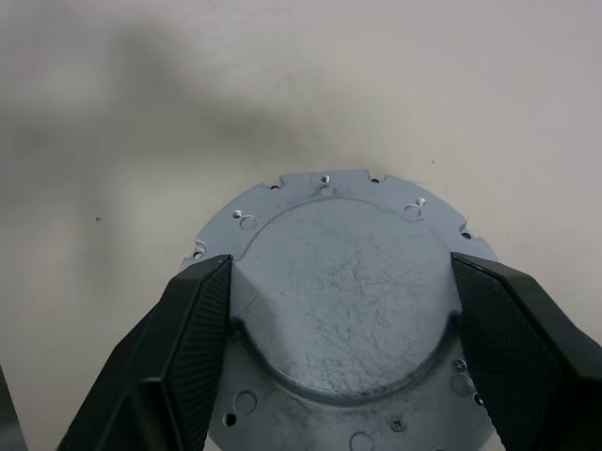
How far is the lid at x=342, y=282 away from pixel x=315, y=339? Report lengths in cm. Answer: 1.6 cm
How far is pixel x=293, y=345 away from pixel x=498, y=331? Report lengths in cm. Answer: 4.4 cm
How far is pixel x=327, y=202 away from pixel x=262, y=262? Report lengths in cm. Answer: 2.6 cm
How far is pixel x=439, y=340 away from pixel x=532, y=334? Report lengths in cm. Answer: 2.7 cm
